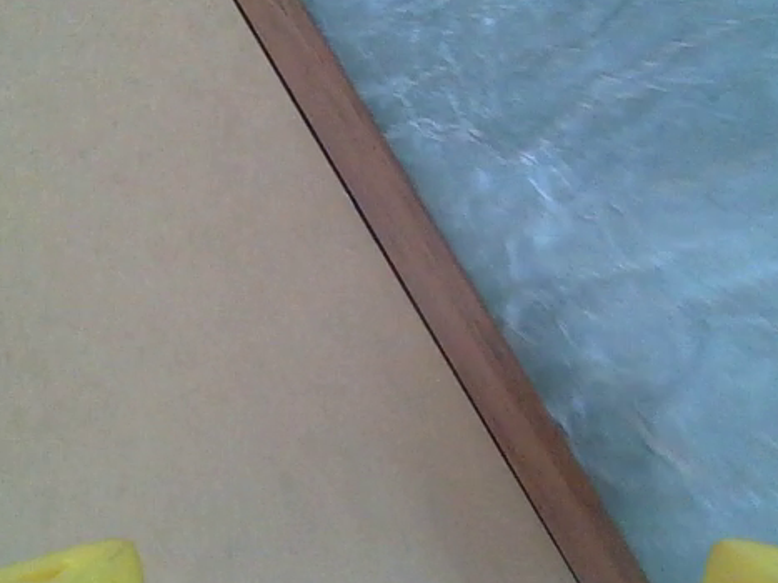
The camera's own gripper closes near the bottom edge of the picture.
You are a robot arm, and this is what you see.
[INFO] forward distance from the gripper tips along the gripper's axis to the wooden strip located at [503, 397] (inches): 3.5
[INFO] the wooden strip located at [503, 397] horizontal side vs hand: right
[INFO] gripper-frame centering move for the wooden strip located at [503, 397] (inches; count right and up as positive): 0.9, -1.1
